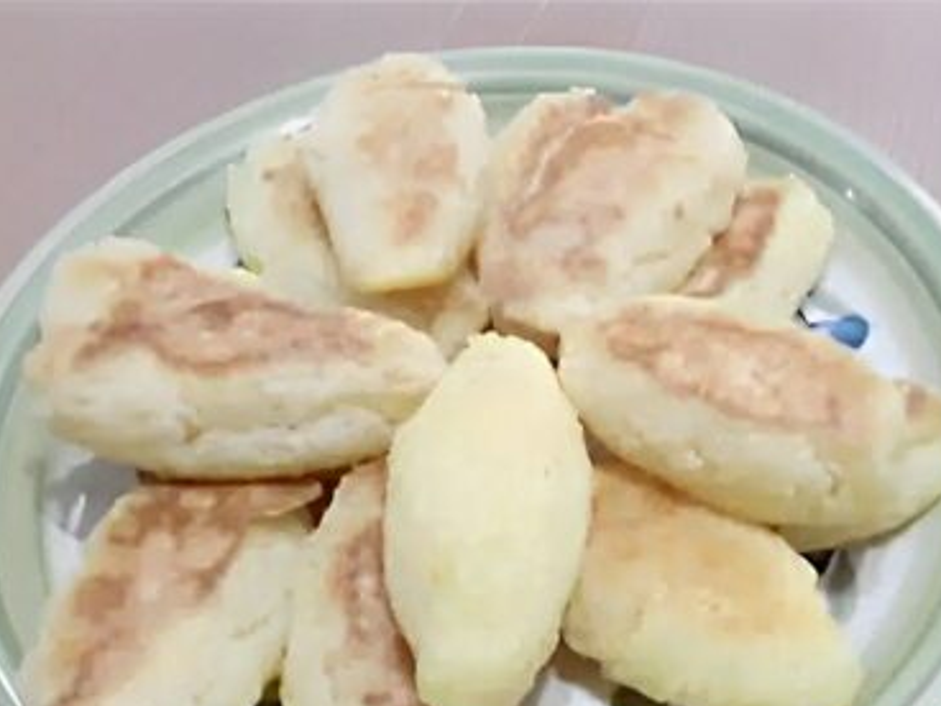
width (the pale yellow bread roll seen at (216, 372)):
1.5 inches
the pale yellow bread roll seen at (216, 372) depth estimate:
21.0 inches
